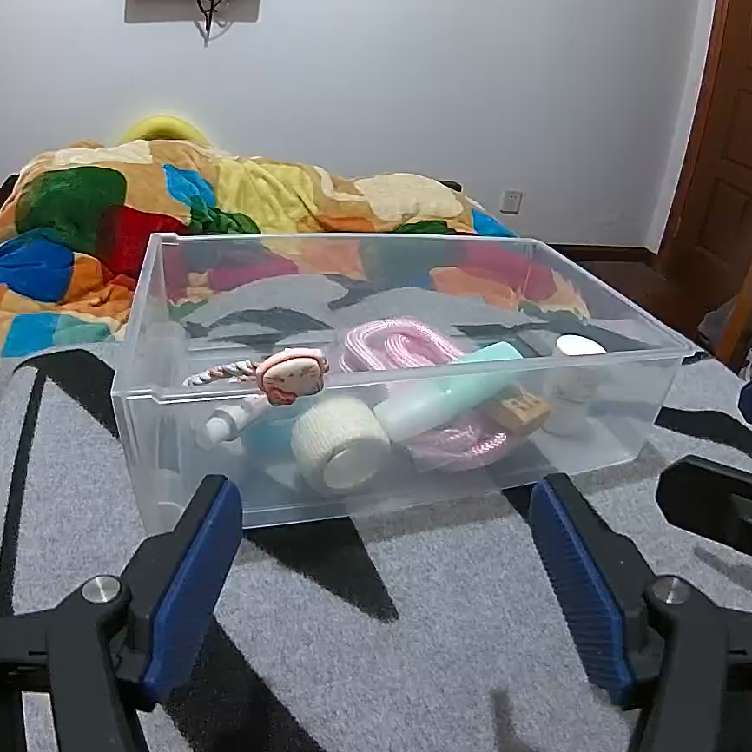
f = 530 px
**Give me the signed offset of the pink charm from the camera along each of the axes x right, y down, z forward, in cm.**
[-2.9, 0.9, 16.3]

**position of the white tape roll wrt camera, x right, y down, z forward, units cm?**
[-1.6, 3.4, 19.3]

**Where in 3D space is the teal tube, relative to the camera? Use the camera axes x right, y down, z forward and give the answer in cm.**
[2.2, 1.3, 19.4]

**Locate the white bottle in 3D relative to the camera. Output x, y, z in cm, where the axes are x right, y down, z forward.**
[8.0, 1.5, 21.8]

